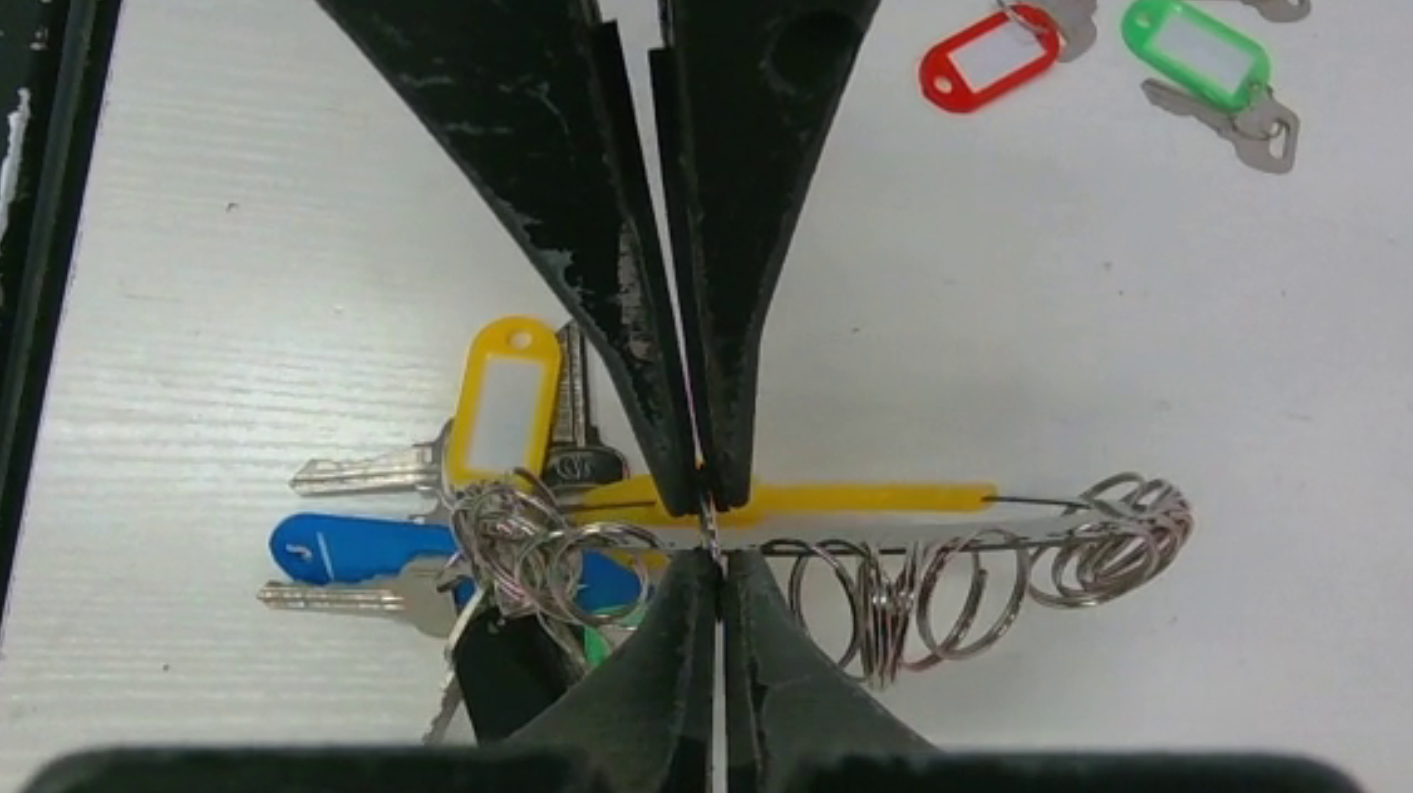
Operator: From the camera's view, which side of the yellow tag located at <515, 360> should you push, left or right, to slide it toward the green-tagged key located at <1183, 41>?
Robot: left
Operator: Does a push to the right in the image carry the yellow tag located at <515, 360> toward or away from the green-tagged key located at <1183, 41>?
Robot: toward
